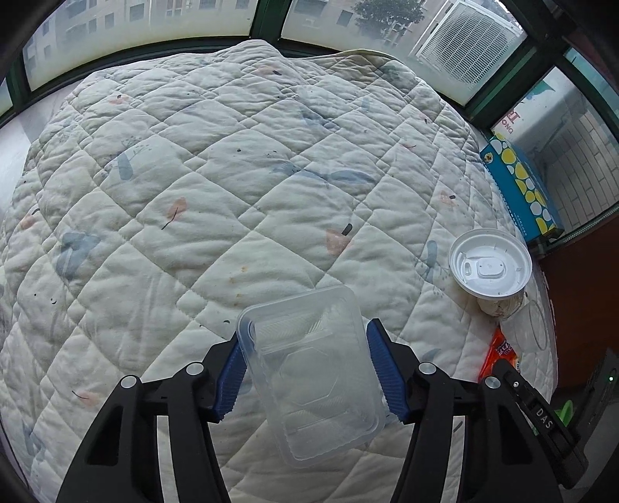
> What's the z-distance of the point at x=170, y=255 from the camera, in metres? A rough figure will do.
Approximately 0.14 metres.
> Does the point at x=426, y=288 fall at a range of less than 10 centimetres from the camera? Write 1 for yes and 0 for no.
0
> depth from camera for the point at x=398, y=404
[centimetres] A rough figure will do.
I'd say 7 centimetres.
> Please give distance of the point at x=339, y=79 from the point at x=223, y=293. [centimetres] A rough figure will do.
That's roughly 38 centimetres.
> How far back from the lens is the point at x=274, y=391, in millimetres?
Looks like 133 millimetres.
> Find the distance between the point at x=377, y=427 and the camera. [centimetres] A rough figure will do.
Roughly 14 centimetres.
